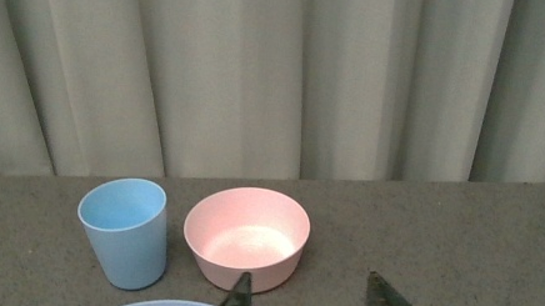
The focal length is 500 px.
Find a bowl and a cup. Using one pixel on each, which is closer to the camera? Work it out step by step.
Bowl: at (253, 230), depth ≈ 52.7 cm
Cup: at (123, 214), depth ≈ 47.4 cm
Compare the depths: 47.4 < 52.7
Closer: cup
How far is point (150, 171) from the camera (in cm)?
62.9
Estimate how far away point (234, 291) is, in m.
0.093
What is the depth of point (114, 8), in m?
0.506
